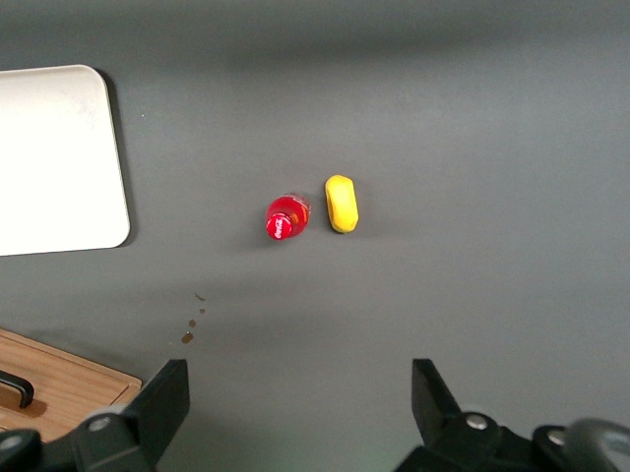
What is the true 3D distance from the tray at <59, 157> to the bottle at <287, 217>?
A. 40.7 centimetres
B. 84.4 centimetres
A.
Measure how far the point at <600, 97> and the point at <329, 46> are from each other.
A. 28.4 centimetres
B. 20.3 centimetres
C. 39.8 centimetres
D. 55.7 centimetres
C.
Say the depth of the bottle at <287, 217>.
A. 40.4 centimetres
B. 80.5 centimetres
A.
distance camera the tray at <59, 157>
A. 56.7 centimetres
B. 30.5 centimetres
A.
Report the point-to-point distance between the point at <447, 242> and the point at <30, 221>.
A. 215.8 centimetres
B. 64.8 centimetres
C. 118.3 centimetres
B.
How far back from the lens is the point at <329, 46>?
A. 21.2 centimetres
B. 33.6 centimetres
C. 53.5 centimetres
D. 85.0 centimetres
C.
